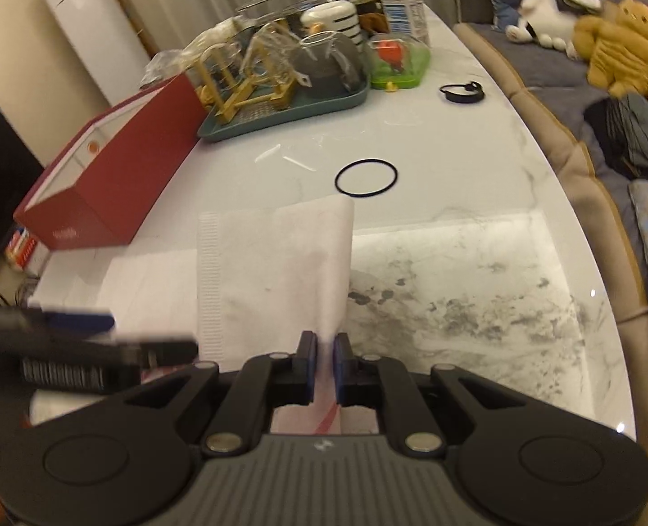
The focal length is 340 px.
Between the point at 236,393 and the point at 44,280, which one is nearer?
the point at 236,393

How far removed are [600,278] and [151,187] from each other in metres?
0.487

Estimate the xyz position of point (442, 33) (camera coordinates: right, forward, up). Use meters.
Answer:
(0.223, 0.502, 0.438)

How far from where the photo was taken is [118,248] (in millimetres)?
376

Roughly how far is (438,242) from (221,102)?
0.398m

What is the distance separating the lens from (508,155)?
0.270 m

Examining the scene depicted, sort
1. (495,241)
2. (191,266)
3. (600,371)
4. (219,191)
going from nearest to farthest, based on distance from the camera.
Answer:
(600,371) → (495,241) → (191,266) → (219,191)

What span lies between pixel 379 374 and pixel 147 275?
30.7 centimetres

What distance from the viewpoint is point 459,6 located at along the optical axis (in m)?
1.346

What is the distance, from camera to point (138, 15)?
1585 mm

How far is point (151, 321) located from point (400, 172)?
0.268 metres

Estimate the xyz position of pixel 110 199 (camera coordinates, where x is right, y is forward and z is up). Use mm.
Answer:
(-250, 333, 77)

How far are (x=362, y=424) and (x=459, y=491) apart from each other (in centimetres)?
13.7

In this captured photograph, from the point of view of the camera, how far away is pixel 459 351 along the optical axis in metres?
0.189

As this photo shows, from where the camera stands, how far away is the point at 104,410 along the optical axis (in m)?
0.060

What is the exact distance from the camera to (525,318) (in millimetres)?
185

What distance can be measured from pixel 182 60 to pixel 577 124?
1.008 metres

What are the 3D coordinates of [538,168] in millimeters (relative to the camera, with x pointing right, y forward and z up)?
(194, 251, 88)

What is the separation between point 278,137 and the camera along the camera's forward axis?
15.77 inches

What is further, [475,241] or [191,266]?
[191,266]

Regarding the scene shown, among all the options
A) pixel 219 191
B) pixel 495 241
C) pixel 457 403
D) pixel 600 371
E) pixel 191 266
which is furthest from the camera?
pixel 219 191

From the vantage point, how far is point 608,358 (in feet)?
0.486

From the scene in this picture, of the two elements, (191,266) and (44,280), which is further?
(44,280)
